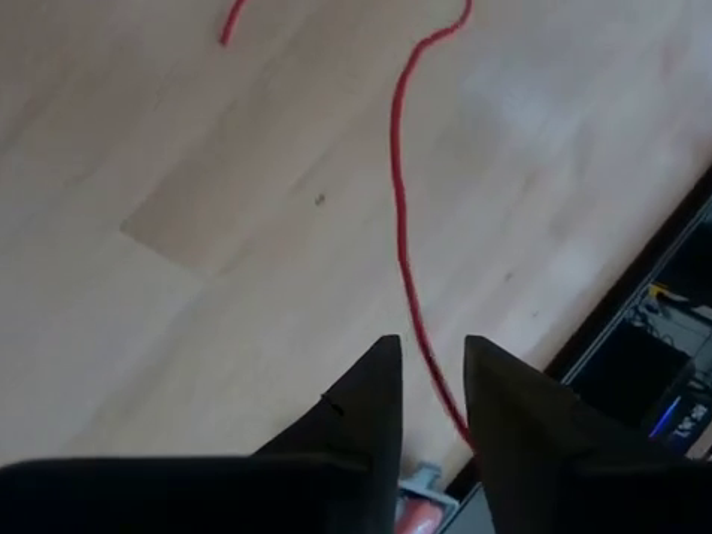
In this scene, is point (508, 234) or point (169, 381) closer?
point (169, 381)

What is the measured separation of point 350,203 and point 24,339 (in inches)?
5.46

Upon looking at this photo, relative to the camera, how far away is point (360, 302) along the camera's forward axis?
0.267 m

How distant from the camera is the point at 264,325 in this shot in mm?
237

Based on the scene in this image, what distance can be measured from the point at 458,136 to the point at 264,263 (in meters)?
0.120

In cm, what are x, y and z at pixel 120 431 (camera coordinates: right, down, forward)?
(-10.4, 7.3, 21.9)

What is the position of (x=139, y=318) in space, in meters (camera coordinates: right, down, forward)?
(-0.086, 0.021, 0.199)

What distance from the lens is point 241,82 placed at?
17.8cm

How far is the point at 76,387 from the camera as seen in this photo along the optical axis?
0.198 m

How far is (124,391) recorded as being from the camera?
8.31 inches

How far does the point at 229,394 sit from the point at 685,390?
227.3 cm

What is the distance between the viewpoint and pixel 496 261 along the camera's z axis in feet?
1.058

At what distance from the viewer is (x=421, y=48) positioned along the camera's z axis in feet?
0.699

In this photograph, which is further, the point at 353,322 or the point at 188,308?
the point at 353,322

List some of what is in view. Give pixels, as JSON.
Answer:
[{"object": "cord", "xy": [409, 282]}]

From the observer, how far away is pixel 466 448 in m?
0.436

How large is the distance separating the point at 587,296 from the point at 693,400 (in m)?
2.004

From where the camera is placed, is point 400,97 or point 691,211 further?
point 691,211
